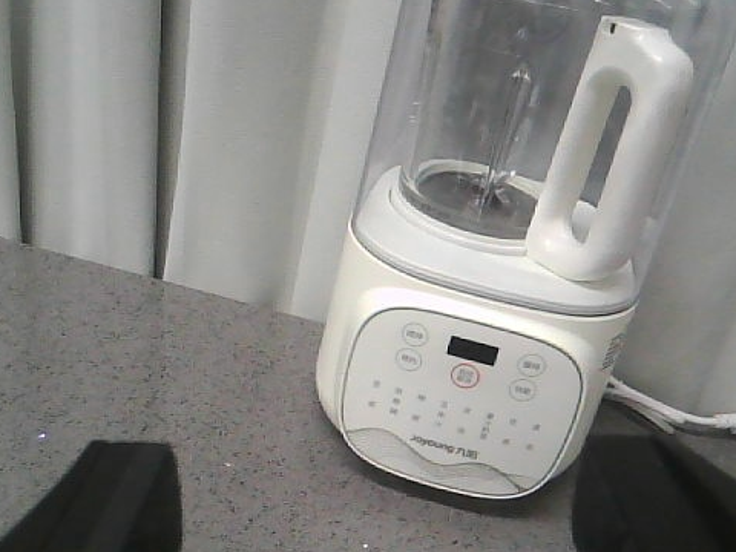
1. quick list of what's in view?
blender, white cord, curtain, speckled countertop, gripper fingers
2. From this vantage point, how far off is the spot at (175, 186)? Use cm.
68.3 cm
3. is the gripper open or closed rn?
The gripper is open.
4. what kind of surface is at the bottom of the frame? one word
countertop
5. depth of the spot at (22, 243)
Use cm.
74.5 cm
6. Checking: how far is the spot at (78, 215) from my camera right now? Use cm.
71.6 cm
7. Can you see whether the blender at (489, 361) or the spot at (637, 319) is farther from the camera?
the spot at (637, 319)
